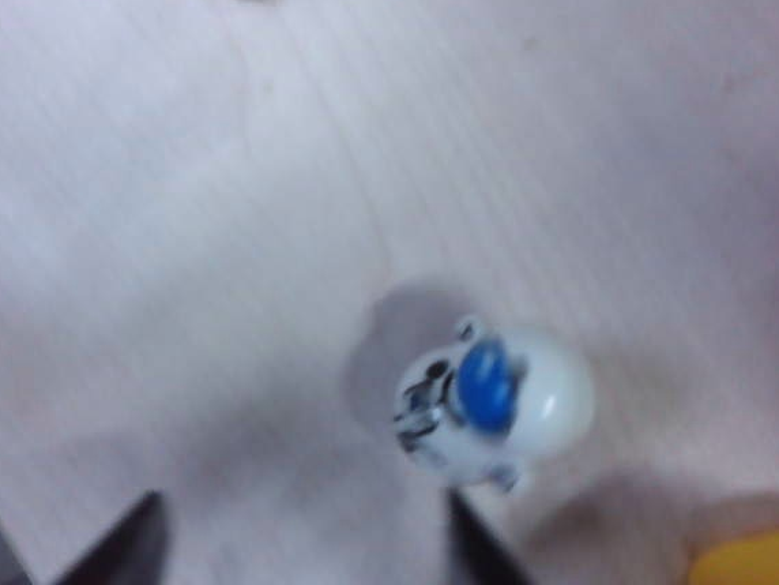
Question: Should the TCP slide left or right to align with the doll at x=499, y=400?
Answer: right

Question: How much does the wrist need to advance for the fingertips to be even with the doll at x=499, y=400, in centimetres? Number only.
Answer: 0.5

Question: Would the jaws have to travel up or down in the wrist-cam image to be aimed directly at the doll at x=499, y=400?
Answer: up

